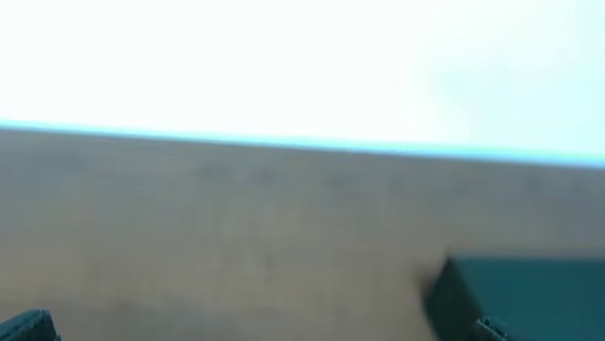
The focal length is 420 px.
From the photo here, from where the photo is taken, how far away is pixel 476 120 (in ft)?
2.45

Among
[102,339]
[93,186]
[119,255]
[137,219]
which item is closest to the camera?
[102,339]

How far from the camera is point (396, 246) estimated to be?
0.53 m

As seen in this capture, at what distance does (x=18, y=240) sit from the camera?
1.437 ft

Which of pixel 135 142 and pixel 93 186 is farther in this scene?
pixel 135 142

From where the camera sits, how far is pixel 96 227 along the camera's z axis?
47.5cm

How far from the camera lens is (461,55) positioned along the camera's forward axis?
2.225ft

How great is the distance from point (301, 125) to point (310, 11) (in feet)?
0.59

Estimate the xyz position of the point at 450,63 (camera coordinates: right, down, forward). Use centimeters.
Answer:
(22.7, -16.6, 68.3)

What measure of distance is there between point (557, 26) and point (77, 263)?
737 mm

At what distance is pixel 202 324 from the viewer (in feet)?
1.28

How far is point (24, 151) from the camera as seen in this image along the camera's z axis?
1.886ft

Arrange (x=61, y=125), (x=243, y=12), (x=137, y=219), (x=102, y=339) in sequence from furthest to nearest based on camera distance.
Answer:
(x=61, y=125), (x=243, y=12), (x=137, y=219), (x=102, y=339)

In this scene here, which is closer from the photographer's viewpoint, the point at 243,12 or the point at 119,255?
the point at 119,255

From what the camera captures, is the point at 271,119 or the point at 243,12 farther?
the point at 271,119

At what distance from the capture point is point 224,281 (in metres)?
0.44

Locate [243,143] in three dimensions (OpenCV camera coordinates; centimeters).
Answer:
(-9.5, -4.3, 67.8)

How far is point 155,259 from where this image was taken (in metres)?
0.45

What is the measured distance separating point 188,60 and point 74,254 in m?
0.33

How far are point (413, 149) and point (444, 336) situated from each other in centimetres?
39.1

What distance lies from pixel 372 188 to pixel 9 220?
474 millimetres

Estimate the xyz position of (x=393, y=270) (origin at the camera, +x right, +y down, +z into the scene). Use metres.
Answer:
(0.104, 0.115, 0.493)

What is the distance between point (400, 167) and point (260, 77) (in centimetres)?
26.0
